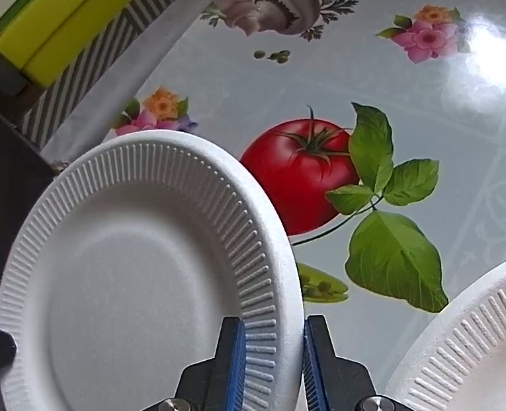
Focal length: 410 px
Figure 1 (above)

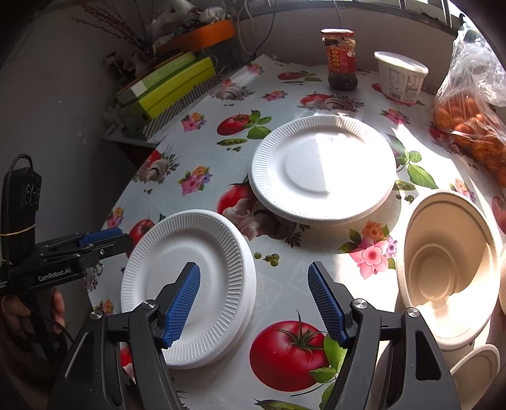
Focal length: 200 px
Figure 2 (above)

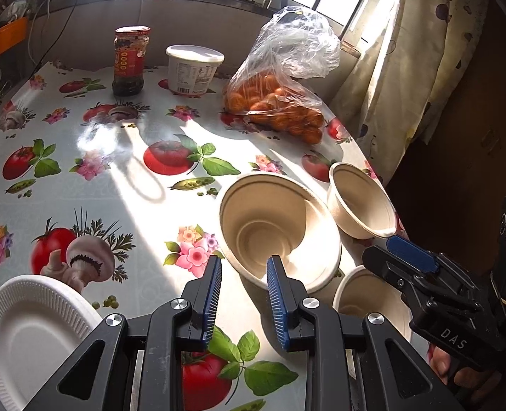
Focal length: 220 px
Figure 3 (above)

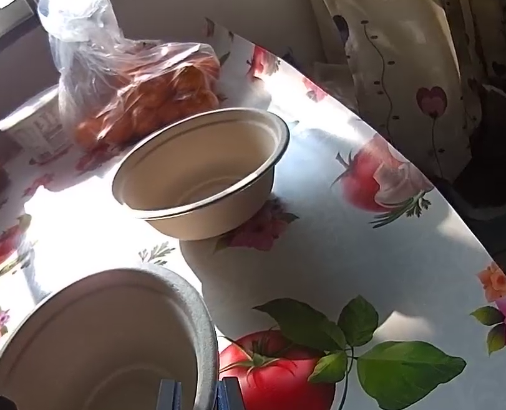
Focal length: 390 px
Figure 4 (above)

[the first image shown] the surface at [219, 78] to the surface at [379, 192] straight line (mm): 139
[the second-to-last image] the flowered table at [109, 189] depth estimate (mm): 208
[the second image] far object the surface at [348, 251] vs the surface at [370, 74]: surface at [370, 74]
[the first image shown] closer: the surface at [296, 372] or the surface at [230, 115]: surface at [296, 372]
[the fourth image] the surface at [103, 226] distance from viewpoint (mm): 326
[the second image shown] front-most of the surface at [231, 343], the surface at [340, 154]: surface at [231, 343]
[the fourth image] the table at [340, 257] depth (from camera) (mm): 222
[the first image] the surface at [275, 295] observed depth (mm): 119
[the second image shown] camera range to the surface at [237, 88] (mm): 408
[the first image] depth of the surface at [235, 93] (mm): 252
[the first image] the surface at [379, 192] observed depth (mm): 177
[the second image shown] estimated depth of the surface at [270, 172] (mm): 229
